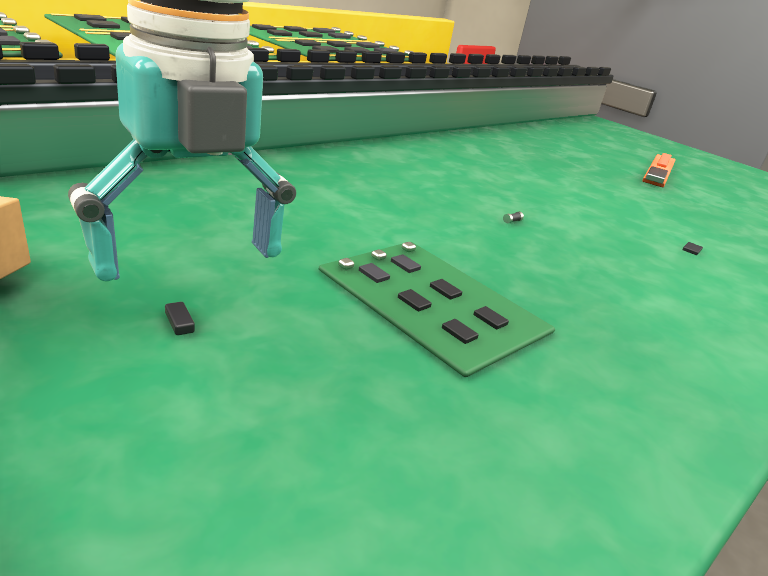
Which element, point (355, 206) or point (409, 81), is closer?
point (355, 206)

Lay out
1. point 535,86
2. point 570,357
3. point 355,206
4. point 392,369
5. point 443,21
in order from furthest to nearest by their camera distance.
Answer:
point 443,21, point 535,86, point 355,206, point 570,357, point 392,369

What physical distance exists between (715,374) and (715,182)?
673 millimetres

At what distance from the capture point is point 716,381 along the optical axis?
0.48 meters

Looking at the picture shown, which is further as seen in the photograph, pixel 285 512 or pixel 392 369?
pixel 392 369

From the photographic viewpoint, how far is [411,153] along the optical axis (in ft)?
2.93

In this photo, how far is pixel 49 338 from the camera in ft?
1.30

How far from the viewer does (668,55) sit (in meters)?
2.18

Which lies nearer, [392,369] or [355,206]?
[392,369]

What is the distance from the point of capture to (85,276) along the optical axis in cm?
46.7

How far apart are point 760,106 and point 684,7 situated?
1.460 ft

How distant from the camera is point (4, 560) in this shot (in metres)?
0.26

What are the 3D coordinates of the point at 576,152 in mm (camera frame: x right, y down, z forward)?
(345, -243, 1060)

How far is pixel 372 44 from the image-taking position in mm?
1071

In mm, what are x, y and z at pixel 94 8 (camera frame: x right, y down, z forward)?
(-494, -477, 1011)

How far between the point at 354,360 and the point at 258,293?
0.11 m

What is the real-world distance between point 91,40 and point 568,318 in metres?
0.68

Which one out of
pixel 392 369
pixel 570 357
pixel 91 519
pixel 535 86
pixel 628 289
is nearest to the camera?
pixel 91 519

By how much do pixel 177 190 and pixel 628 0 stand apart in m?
2.19

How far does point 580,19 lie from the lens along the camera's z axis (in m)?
2.38

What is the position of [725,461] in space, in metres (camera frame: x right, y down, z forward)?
(0.229, 0.116, 0.396)

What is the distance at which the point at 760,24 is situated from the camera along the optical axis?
6.416 ft

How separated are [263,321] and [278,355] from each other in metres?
0.04
